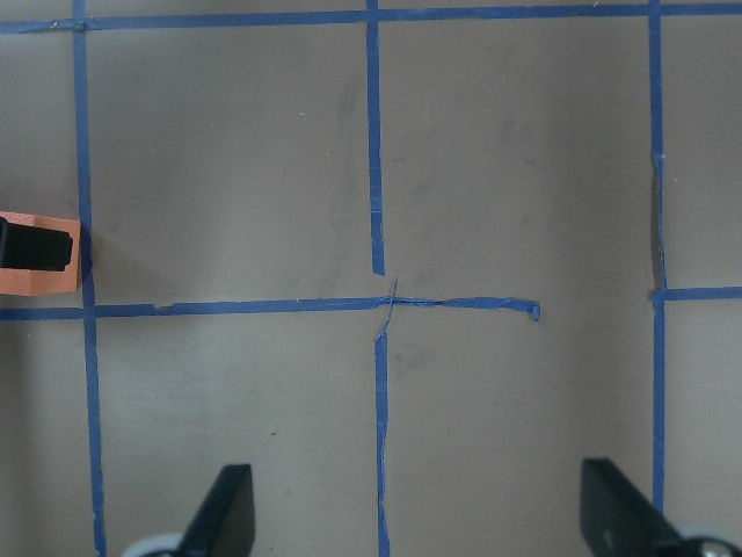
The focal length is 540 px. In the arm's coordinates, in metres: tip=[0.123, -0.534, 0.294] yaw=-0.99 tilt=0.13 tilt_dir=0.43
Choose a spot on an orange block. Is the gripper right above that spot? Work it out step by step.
Orange block: pixel (16, 281)
Where the gripper would land: (384, 357)
Error right in the image: about -0.262 m
Error up in the image: about 0.067 m
Image right, in the arm's axes = (cos(yaw), sin(yaw)) = (cos(-0.99), sin(-0.99)) = (0.549, -0.836)
Image up, in the arm's axes = (-sin(yaw), cos(yaw)) = (0.836, 0.549)
Move = error right * image right + error up * image up = -0.262 * (0.549, -0.836) + 0.067 * (0.836, 0.549) = (-0.088, 0.256) m
New position = tip + move = (0.123, -0.534) + (-0.088, 0.256) = (0.035, -0.278) m
Distance to move = sqrt((-0.088)^2 + 0.256^2) = 0.271 m
Lined up (within 0.02 m)? 0.271 >= 0.02, so no
